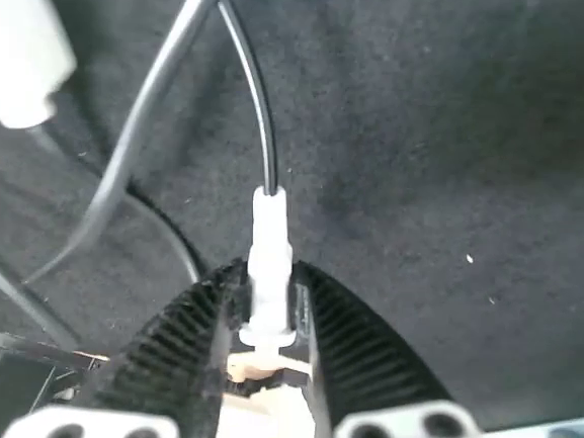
4.2 cm — is point <576, 55> closer than that to the camera? (Y/N) -> N.
Verify: point <551, 207> has smaller depth from the camera than point <3, 14>. (Y/N) -> N.
What is the distance between the camera and point <269, 24>? Give it in centimetres. -> Depth: 10 cm.
Tell me how far it is between point <75, 38> and point <6, 61>. Give it in centimetres. -> My estimate is 2 cm.
How far away from the viewer does point <75, 38> sit? Give it in centimetres. -> About 11 cm.
Estimate the camera's range to point <6, 61>. Give it in centimetres. -> The depth is 10 cm.
Checking: how far is point <551, 207> from point <420, 23>? Give it in centimetres. -> Roughly 7 cm.
